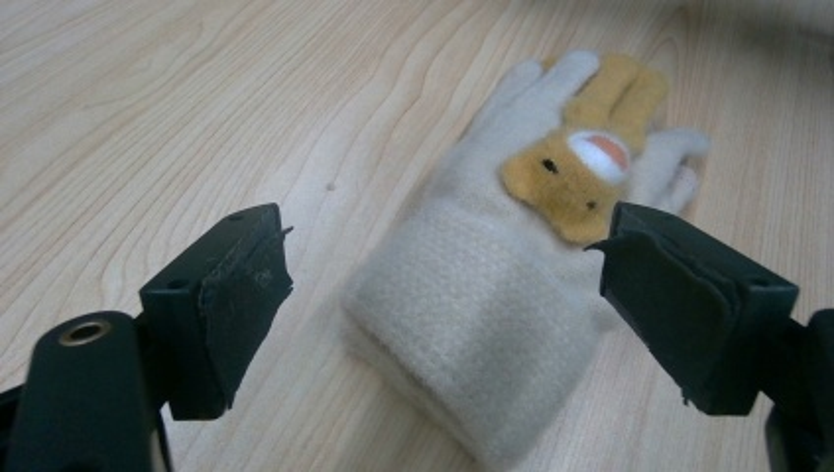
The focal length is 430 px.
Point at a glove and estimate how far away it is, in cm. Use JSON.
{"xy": [478, 317], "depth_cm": 12.2}
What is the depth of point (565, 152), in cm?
13.6
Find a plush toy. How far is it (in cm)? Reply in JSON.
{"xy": [563, 176], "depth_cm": 13.5}
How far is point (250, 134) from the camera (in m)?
0.199
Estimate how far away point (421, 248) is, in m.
0.132
